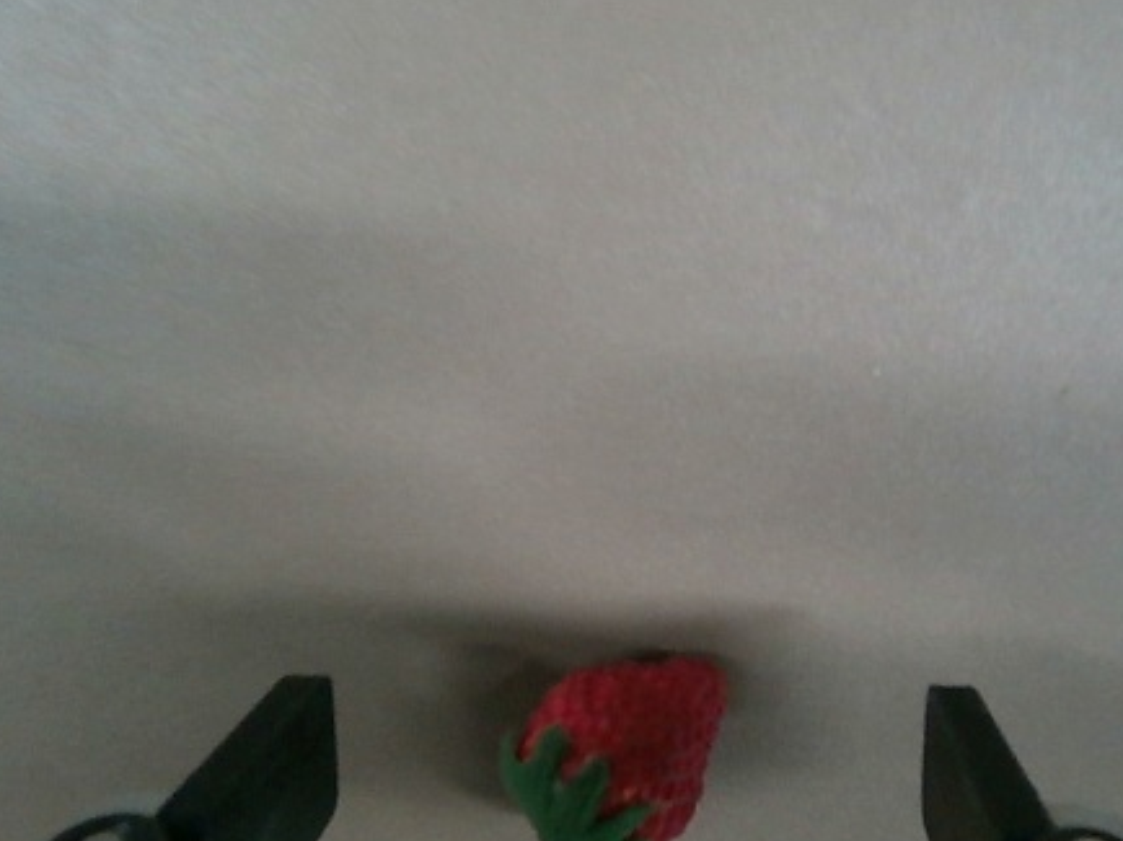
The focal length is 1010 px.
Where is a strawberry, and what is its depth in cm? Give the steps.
Pixel: (609, 764)
Edges: (540, 837), (712, 665)
Apparent span = sqrt((712 - 540)^2 + (837 - 665)^2) = 243 px
True span ≈ 3.9 cm
Depth = focal length * true span / apparent span = 1010 * 3.9 / 243 = 16.2 cm
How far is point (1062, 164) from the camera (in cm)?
17.9
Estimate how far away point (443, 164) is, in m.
0.165
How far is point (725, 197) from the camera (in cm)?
17.2
